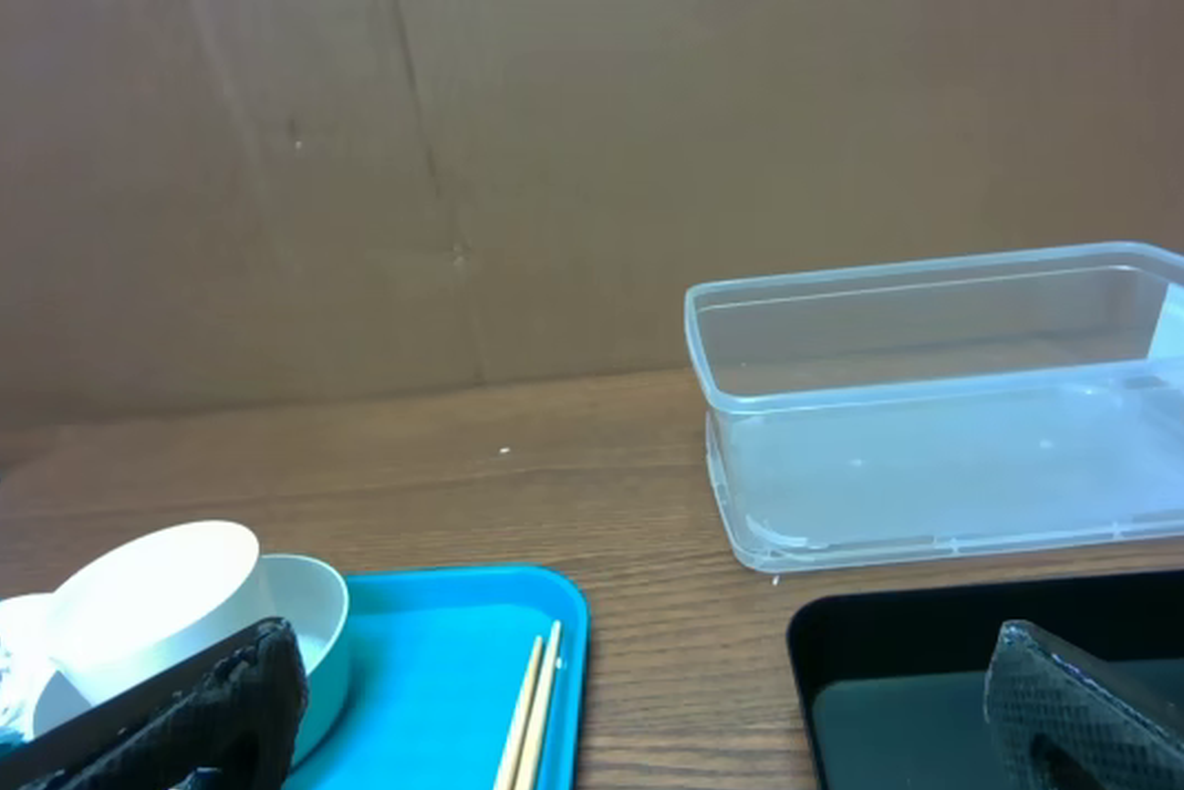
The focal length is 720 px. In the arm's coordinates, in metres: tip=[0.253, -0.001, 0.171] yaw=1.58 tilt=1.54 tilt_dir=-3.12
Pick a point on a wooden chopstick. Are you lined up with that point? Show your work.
Wooden chopstick: pixel (547, 667)
Spot straight below the gripper: below the image
Gap right in the image ≈ -0.064 m
Gap up in the image ≈ 0.171 m
Image right, in the arm's axes = (cos(yaw), sin(yaw)) = (cos(1.58), sin(1.58)) = (-0.009, 1.000)
Image up, in the arm's axes = (-sin(yaw), cos(yaw)) = (-1.000, -0.009)
Move = gap right × image right + gap up × image up = -0.064 × (-0.009, 1.000) + 0.171 × (-1.000, -0.009) = (-0.170, -0.066) m
Target = tip + move = (0.253, -0.001) + (-0.170, -0.066) = (0.083, -0.067) m
Distance to move = √((-0.170)² + (-0.066)²) = 0.182 m
Lined up (within 0.02 m)? 0.182 ≥ 0.02, so no
